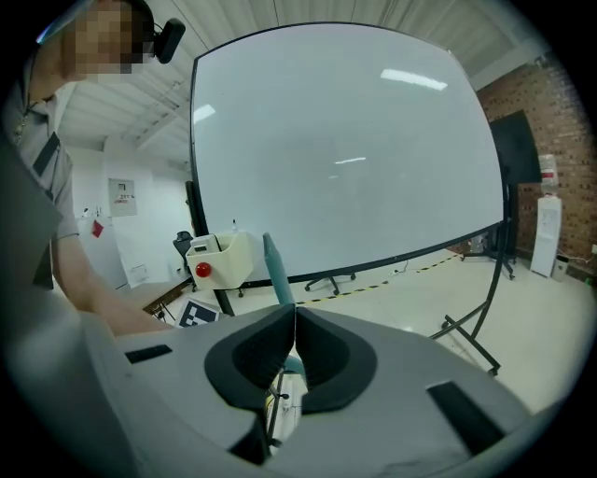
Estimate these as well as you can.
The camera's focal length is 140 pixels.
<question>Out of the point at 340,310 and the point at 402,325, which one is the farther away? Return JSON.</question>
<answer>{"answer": "point at 340,310"}</answer>
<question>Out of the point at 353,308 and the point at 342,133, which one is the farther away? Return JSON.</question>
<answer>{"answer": "point at 353,308"}</answer>
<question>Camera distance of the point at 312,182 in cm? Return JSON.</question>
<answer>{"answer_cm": 29.4}</answer>
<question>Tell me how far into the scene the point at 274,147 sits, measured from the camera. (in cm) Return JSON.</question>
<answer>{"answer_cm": 27.8}</answer>
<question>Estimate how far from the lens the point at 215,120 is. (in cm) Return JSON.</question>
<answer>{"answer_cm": 26.2}</answer>
